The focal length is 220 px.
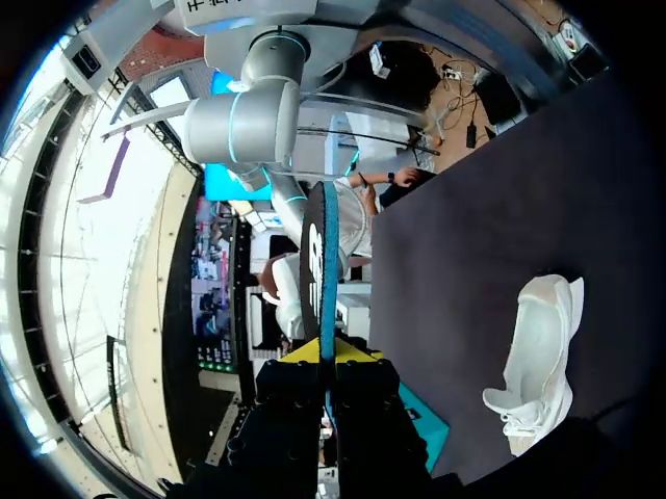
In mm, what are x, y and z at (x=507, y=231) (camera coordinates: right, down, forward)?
(318, -42, 302)

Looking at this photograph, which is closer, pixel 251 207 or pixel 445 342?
pixel 445 342

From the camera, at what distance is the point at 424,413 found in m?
0.438

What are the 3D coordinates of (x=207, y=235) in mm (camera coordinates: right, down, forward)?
(-3893, -604, 6163)

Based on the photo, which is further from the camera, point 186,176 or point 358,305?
point 186,176

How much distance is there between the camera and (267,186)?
4.794 ft

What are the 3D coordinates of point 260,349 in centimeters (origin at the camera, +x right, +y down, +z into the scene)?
(-244.0, 330.8, 686.9)

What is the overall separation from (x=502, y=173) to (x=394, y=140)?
1.678m

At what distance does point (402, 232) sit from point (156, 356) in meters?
6.699

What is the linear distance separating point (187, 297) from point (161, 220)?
2492 millimetres

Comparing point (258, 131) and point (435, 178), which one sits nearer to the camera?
point (258, 131)

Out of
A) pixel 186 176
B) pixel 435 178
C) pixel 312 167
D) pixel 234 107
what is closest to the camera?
pixel 234 107

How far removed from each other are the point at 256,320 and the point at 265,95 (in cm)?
762.7

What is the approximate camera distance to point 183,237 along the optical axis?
17.921ft

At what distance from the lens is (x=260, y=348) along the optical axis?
688.6 cm

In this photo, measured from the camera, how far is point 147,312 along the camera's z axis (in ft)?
13.961

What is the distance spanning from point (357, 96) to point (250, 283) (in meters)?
7.005

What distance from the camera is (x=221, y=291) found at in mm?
6185

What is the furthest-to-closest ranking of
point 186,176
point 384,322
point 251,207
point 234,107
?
point 251,207
point 186,176
point 384,322
point 234,107

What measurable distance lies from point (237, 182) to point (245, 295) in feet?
20.859

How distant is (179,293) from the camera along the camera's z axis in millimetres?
5312

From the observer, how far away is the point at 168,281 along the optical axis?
4.745m

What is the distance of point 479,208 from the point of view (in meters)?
0.375
